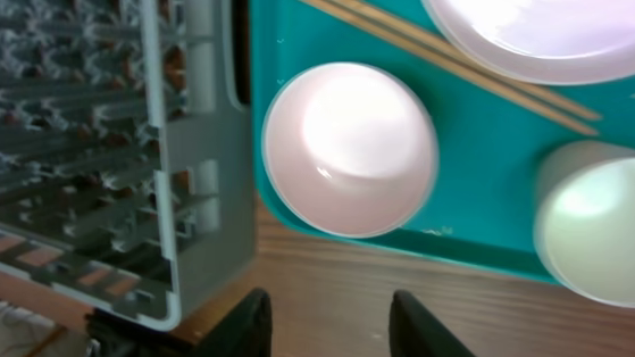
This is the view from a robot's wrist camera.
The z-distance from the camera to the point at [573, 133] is 232 millimeters.
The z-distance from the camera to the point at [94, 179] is 397 millimeters.
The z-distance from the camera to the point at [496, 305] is 291 millimeters.
